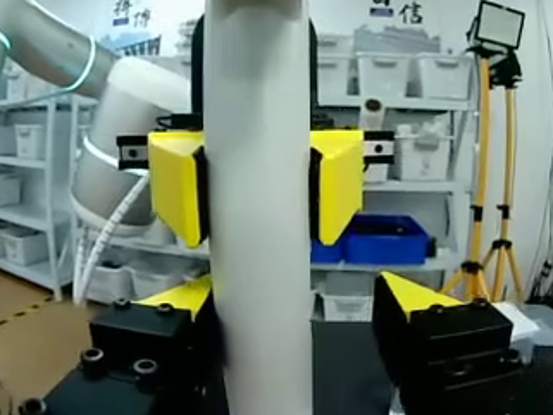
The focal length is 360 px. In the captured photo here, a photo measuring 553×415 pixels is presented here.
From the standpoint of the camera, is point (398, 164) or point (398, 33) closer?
point (398, 164)

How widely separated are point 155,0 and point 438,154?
7.509 ft

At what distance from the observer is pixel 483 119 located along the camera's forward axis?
1.50 meters

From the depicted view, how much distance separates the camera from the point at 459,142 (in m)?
1.99

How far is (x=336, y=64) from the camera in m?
1.78

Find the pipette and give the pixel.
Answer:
(260,88)

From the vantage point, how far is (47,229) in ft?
7.00

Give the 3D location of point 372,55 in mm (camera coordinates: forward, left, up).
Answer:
(1693, -491, 766)

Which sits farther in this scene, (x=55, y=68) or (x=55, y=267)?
(x=55, y=267)

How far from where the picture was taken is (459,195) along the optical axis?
6.814 ft

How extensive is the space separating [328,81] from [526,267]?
6.295ft

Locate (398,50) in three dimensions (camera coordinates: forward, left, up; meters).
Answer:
(2.109, -0.795, 1.004)

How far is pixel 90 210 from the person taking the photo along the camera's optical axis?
0.31 meters

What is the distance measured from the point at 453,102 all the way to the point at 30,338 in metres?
2.65

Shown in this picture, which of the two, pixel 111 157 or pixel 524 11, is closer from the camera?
pixel 111 157

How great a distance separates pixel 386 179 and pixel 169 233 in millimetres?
1187

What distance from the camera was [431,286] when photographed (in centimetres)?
211.7

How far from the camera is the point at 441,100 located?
63.78 inches
